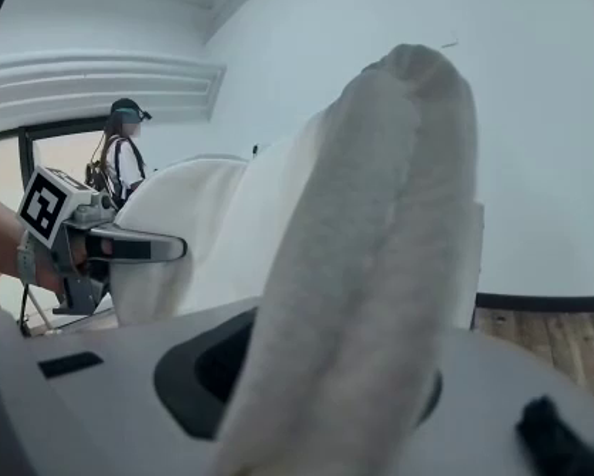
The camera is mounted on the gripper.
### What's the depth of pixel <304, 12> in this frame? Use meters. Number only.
0.998

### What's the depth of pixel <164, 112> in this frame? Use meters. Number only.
1.906

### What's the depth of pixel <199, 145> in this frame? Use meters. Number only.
2.294

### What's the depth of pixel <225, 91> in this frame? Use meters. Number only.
1.877

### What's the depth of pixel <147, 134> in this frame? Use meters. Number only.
1.879

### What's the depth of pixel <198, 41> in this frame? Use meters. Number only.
1.749

